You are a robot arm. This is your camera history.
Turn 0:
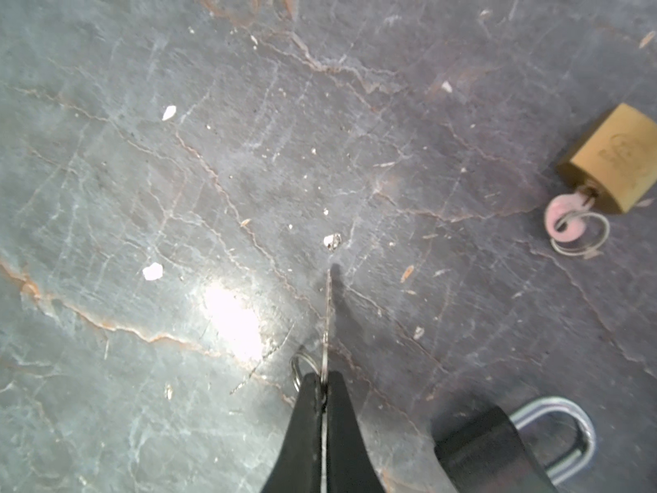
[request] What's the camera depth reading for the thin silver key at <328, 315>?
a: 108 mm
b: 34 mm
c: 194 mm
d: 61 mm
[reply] a: 108 mm
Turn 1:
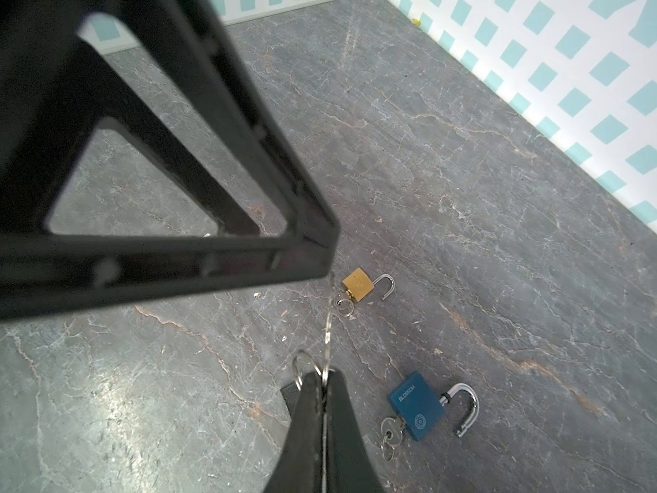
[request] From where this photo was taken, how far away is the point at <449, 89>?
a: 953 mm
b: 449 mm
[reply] b: 449 mm
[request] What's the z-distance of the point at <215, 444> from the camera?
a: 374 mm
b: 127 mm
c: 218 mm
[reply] c: 218 mm
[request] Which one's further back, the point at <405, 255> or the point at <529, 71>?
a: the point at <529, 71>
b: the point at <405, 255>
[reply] a: the point at <529, 71>
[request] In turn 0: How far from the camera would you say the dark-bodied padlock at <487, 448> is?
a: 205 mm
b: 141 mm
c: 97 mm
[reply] c: 97 mm
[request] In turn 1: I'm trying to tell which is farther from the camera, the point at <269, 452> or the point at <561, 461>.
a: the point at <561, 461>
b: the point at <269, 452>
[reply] a: the point at <561, 461>
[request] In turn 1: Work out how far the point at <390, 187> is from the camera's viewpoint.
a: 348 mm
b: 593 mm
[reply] a: 348 mm
